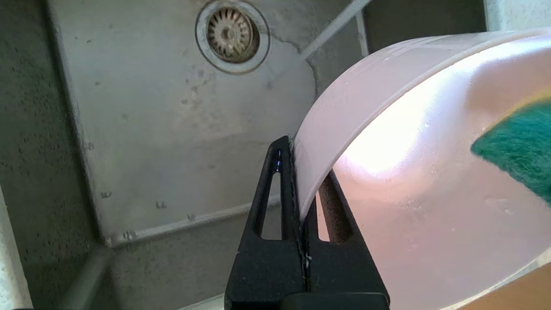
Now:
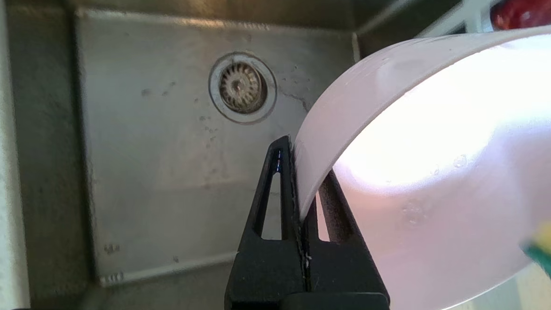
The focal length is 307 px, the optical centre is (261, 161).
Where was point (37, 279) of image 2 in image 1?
[27, 237]
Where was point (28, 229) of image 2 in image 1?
[8, 188]
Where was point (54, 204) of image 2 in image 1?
[40, 165]
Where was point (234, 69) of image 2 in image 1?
[222, 15]
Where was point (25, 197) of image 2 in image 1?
out of view
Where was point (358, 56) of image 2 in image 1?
out of view
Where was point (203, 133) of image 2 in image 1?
[195, 87]
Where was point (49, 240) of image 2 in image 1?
[38, 200]
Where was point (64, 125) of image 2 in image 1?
[43, 85]
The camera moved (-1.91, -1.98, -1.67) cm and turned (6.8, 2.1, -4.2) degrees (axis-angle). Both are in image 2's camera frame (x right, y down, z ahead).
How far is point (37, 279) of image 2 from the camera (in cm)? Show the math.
In image 1: (27, 237)
Lens distortion: small
Corrected for the turn = (27, 237) rotated by (-6.8, -2.1, 4.2) degrees = (-7, 261)
Shift in x = -7 - 37 = -44 px
Pixels from centre = -7 - 261 = -268 px
Depth = (focal length · move right - pixels from centre · move ahead) / shift = (307 · (-1.91) - (-268) · (-1.67)) / (-44) = (-586.37 - 447.56) / (-44) = -1033.93 / (-44) = 23.5 cm
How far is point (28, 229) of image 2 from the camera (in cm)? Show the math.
In image 1: (8, 188)
Lens distortion: small
Corrected for the turn = (8, 188) rotated by (-6.8, -2.1, 4.2) degrees = (-18, 207)
Shift in x = -18 - 28 = -46 px
Pixels from centre = -18 - 261 = -279 px
Depth = (focal length · move right - pixels from centre · move ahead) / shift = (307 · (-1.91) - (-279) · (-1.67)) / (-46) = (-586.37 - 465.93) / (-46) = -1052.3 / (-46) = 22.9 cm
